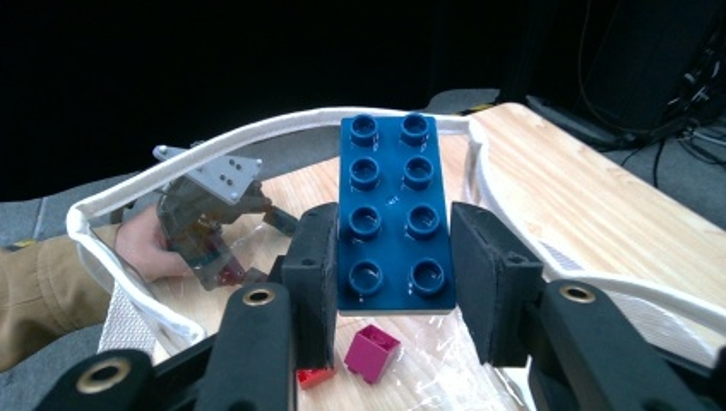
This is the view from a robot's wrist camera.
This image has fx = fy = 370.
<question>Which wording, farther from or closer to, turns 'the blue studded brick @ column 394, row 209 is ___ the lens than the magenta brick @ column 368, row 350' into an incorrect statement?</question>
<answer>farther from</answer>
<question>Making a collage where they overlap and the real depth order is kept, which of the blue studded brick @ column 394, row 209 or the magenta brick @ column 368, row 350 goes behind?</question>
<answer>the magenta brick</answer>
